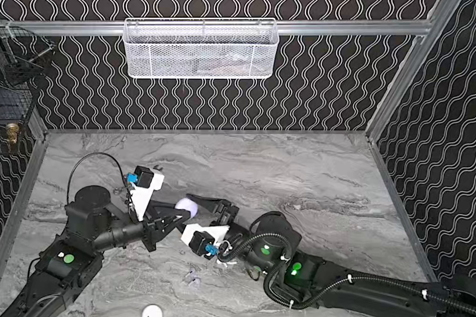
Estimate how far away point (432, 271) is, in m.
0.97
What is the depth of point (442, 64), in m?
0.93
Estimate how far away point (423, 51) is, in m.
0.98
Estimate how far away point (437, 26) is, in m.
0.92
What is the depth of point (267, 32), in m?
0.93
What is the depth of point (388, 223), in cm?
101.0
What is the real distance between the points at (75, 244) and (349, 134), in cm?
103.1
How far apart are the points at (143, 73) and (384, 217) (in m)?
0.80
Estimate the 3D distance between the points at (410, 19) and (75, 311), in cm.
116.4
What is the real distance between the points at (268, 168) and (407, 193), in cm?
43.1
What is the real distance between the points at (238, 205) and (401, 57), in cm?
65.2
